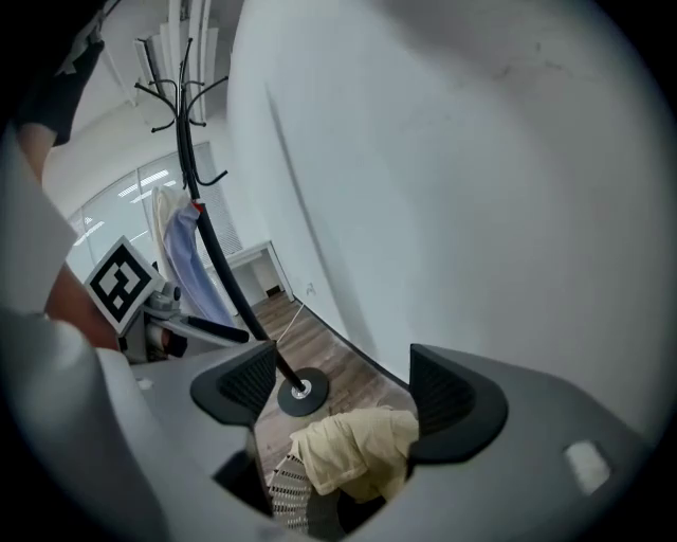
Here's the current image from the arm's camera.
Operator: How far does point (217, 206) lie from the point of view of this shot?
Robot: 65.6 in
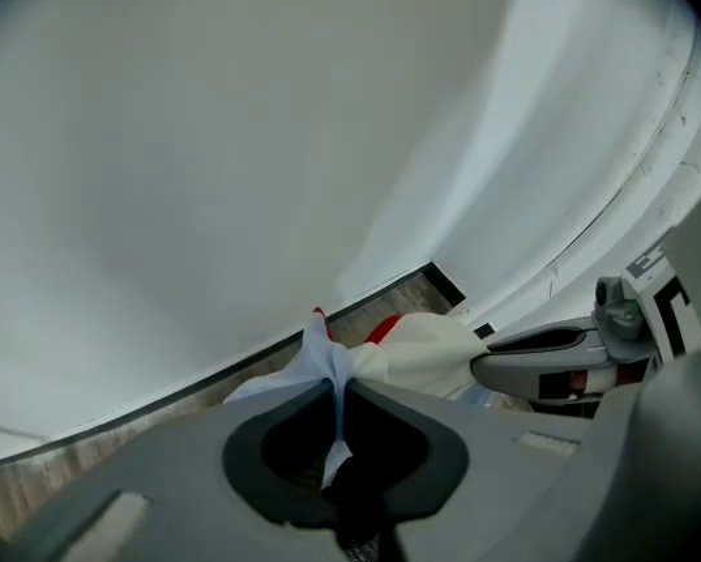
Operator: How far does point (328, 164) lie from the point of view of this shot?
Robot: 7.6 in
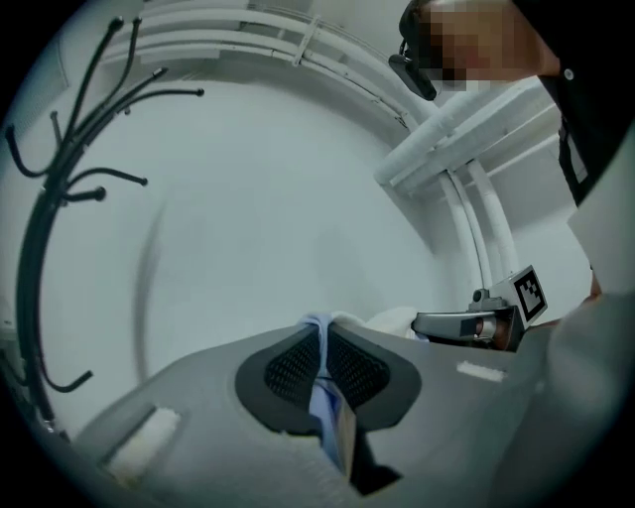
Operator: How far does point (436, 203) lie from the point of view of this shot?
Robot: 39.6 in
